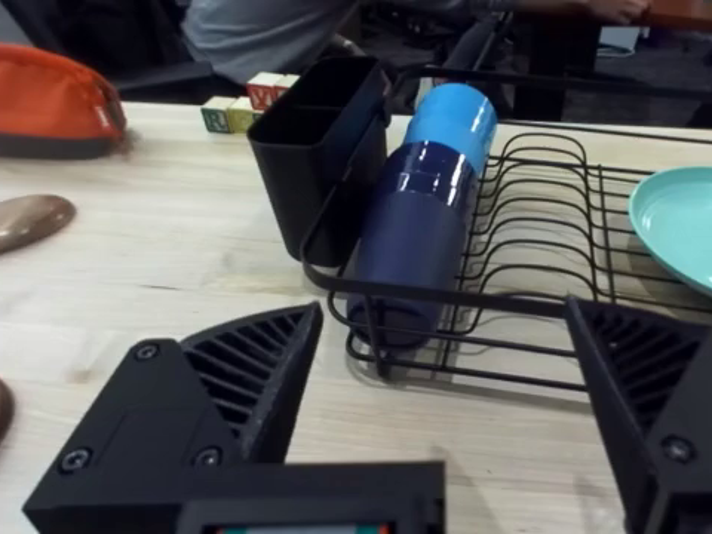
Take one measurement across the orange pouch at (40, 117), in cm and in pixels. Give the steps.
True size: about 10.5 cm
Edge pixels: (40, 51), (40, 156)
Size in pixels = 156 - 51 = 105 px
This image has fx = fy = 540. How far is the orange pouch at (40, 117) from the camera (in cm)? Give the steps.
Distance = focal length * true size / size in pixels = 540 * 10.5 / 105 = 54.0 cm
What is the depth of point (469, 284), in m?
0.415
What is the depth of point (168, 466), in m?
0.110
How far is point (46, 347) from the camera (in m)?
0.366
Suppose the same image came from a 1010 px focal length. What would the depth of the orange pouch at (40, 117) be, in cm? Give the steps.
Distance = focal length * true size / size in pixels = 1010 * 10.5 / 105 = 101.0 cm
